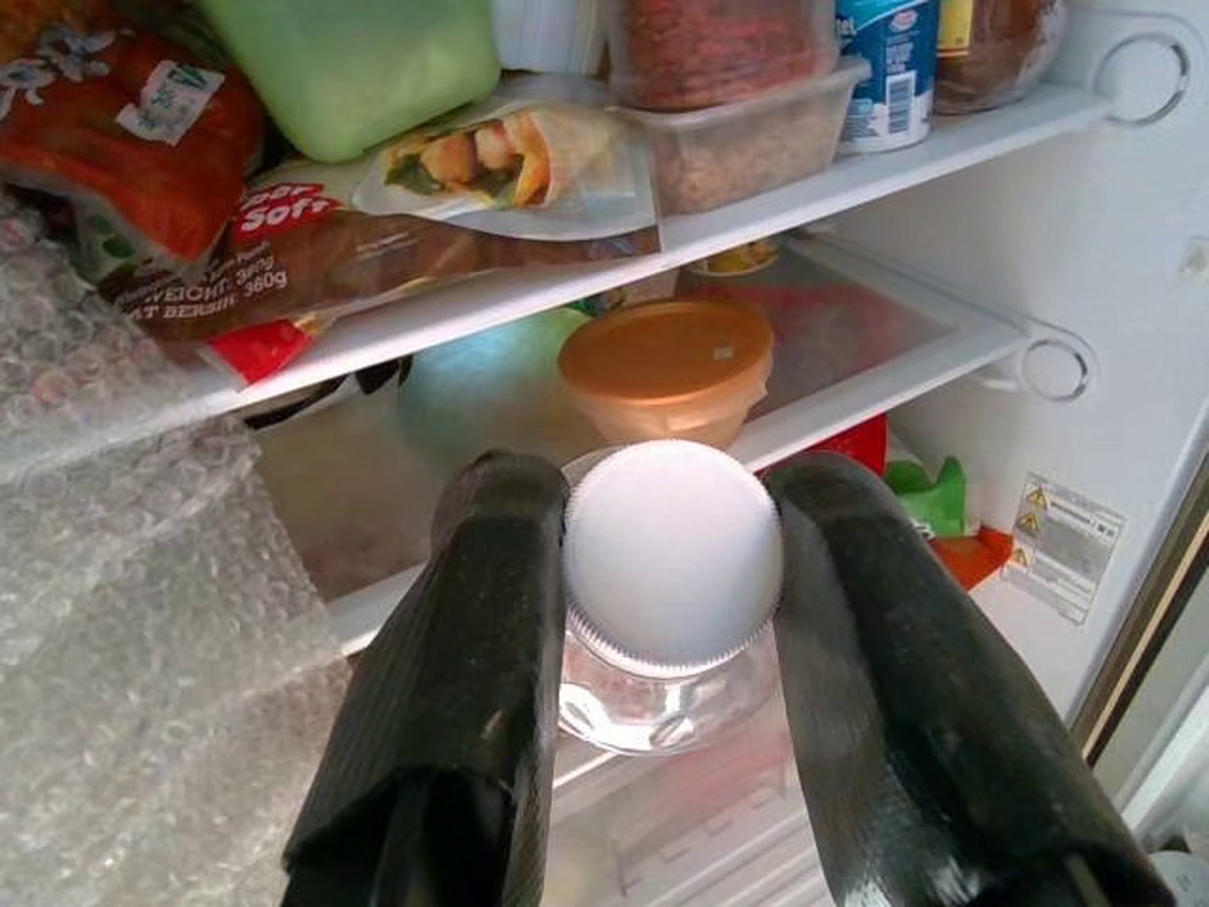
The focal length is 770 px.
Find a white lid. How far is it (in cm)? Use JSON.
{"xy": [673, 530], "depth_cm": 9.2}
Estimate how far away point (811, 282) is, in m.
0.626
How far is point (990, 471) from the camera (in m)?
0.606
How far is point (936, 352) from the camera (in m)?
0.518
